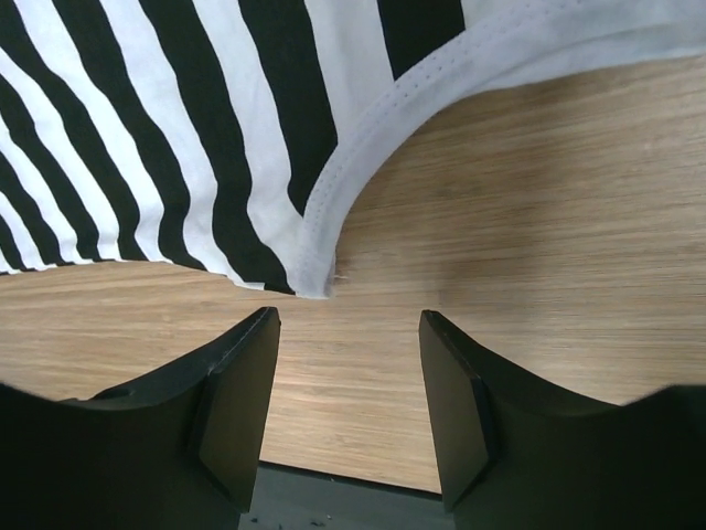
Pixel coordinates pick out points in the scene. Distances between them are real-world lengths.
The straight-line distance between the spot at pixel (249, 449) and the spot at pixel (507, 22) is 4.7 in.
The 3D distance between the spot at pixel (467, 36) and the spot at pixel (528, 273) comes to 2.8 in.
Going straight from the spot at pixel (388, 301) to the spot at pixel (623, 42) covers 4.1 in.
